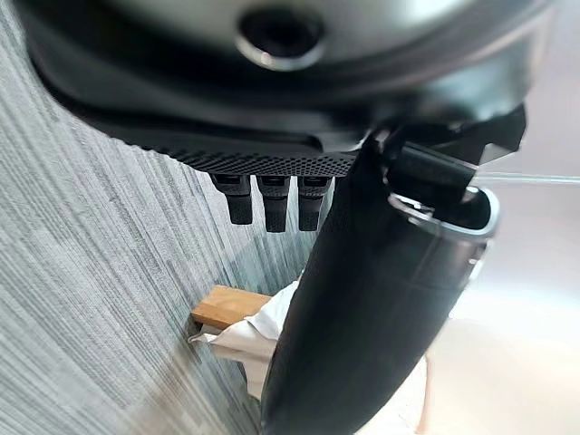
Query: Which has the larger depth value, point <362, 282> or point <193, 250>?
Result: point <193, 250>
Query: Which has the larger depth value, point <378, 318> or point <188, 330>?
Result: point <188, 330>
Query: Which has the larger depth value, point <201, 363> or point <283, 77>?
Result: point <201, 363>
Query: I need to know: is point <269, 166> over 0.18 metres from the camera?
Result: no
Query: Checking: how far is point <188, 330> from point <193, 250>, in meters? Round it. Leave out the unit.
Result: 0.31
